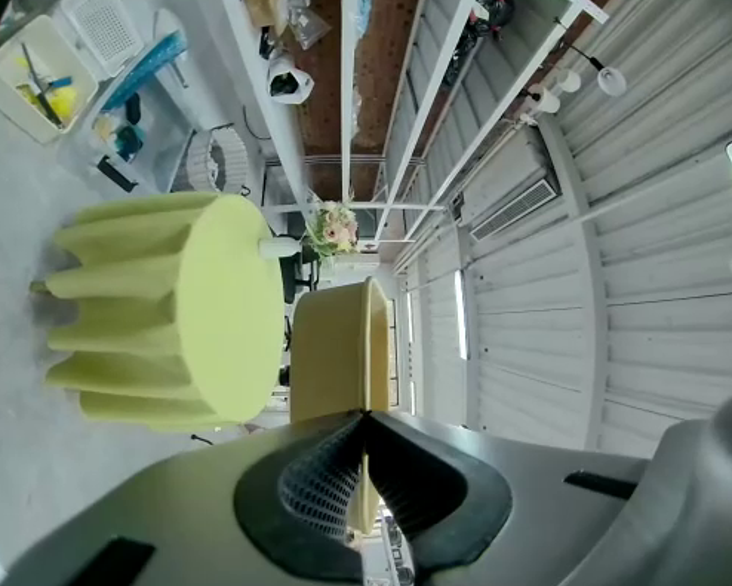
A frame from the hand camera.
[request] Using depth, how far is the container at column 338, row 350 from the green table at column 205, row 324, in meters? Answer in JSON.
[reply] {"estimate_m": 0.404}
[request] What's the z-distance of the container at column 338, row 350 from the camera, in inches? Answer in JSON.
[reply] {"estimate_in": 4.5}
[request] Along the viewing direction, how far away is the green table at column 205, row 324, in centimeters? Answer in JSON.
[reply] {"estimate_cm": 38.2}
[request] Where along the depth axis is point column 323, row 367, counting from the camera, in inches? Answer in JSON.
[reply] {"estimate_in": 4.5}
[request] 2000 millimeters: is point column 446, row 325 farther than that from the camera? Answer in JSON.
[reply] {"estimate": true}
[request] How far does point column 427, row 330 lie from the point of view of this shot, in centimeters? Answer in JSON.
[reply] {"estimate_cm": 538.2}
